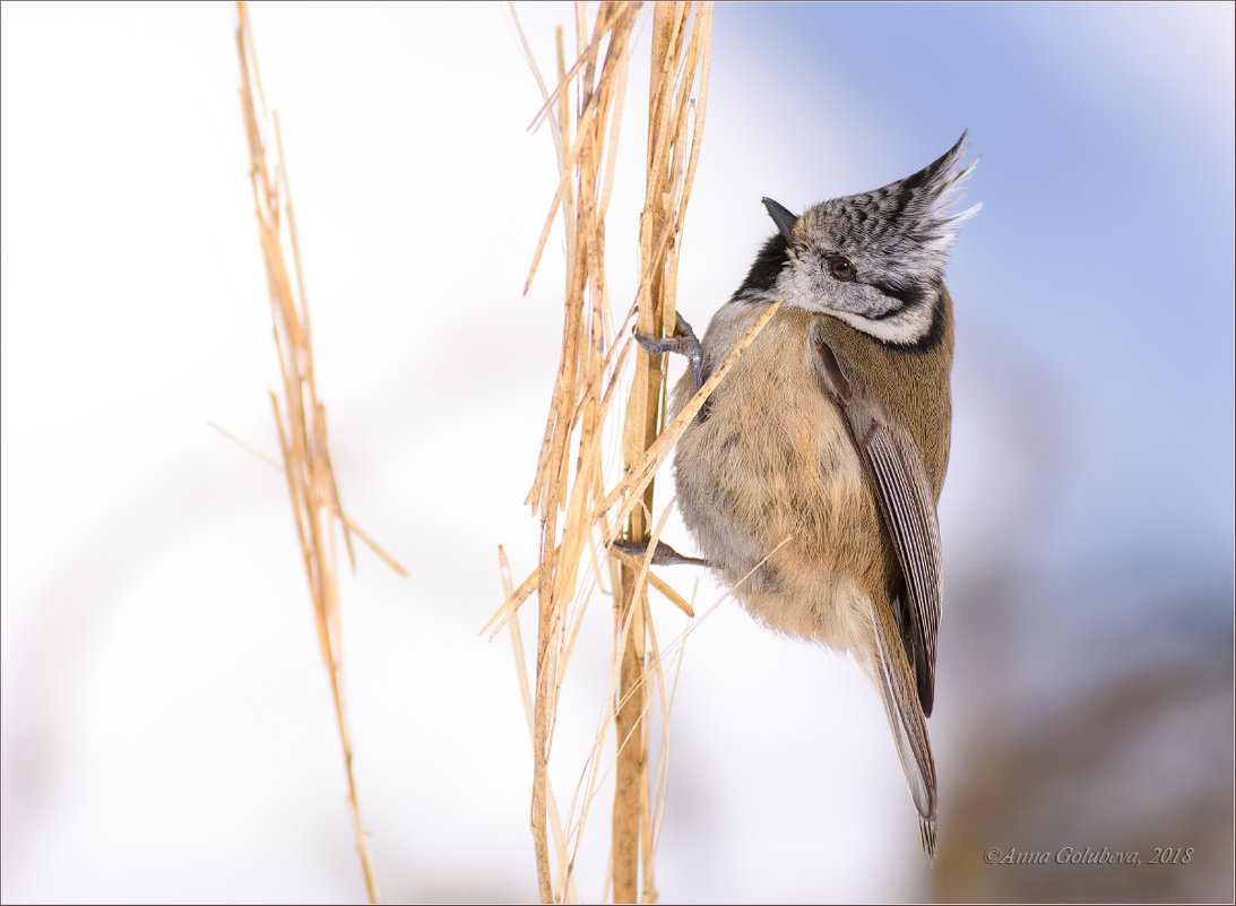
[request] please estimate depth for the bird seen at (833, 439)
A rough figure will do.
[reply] 9 in
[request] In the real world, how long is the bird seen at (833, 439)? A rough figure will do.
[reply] 4 in
